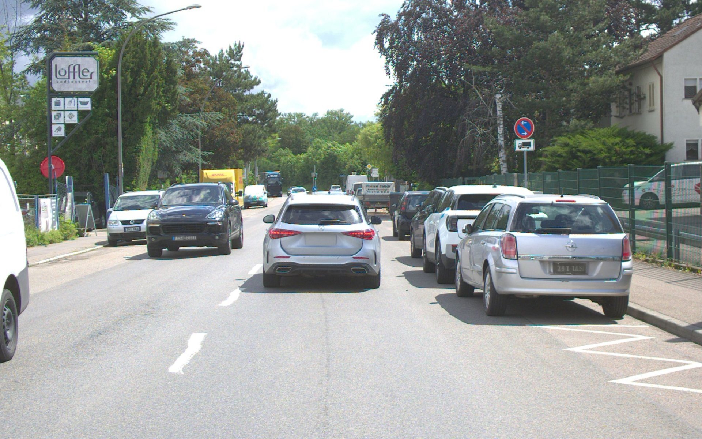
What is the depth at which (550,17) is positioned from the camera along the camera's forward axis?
194ft

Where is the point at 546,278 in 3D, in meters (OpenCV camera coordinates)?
(2.28, 0.72, 14.41)

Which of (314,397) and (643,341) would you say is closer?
(314,397)

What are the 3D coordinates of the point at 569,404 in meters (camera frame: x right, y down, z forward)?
(1.59, 1.36, 9.02)

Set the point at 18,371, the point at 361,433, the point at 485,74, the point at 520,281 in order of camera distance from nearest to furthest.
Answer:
1. the point at 361,433
2. the point at 18,371
3. the point at 520,281
4. the point at 485,74

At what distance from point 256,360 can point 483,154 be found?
57354 mm

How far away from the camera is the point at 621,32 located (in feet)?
199

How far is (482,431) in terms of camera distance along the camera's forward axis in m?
8.15

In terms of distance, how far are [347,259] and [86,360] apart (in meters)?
7.23

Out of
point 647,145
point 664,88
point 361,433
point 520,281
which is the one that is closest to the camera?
point 361,433

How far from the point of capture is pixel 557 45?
58.3m

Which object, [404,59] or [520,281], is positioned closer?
[520,281]

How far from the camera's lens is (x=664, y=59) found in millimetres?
58164

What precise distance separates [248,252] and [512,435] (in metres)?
21.8

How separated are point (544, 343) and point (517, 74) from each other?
53.8 meters

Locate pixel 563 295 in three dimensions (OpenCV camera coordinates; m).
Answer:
(2.48, 0.92, 14.44)

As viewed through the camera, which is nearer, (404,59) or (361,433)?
(361,433)

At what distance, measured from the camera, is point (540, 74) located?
208ft

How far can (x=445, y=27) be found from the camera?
2657 inches

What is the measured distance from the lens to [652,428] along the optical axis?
8252 mm

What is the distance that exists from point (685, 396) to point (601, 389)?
0.65 meters

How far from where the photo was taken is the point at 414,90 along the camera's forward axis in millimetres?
69905

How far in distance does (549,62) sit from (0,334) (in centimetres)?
5133
